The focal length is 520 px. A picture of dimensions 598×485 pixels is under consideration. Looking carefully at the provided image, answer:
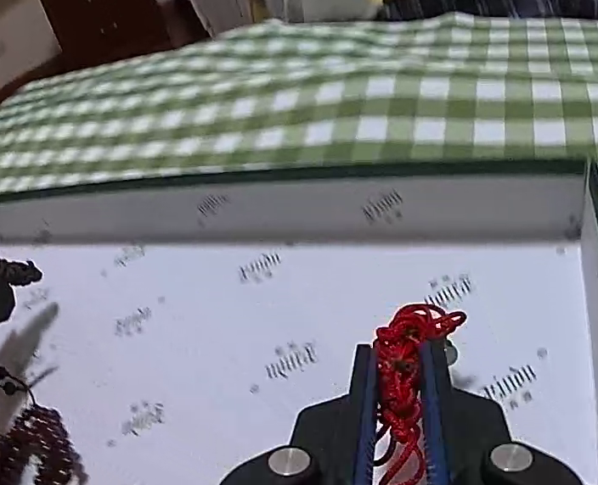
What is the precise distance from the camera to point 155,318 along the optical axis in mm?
208

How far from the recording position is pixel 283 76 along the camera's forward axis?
310mm

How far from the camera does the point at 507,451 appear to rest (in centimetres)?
7.1

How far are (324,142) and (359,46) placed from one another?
0.148 meters

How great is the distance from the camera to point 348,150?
25.0cm

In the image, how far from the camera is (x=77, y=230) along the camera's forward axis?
259 millimetres

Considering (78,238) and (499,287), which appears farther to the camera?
(78,238)

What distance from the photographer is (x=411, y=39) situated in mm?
372

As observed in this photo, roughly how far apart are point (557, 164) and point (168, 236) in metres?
0.170

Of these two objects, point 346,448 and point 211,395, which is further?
point 211,395

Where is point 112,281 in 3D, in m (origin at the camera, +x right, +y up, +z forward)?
(-0.088, -0.018, 0.233)

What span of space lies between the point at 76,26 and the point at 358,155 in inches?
80.87

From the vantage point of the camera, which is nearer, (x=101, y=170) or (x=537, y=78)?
(x=537, y=78)

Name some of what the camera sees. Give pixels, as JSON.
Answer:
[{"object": "bunched red cord", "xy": [405, 398]}]

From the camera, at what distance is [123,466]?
16.4 centimetres

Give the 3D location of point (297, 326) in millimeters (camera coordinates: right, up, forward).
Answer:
(-1, -30, 185)

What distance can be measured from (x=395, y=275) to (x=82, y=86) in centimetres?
38.2

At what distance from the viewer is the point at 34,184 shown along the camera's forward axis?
0.339m
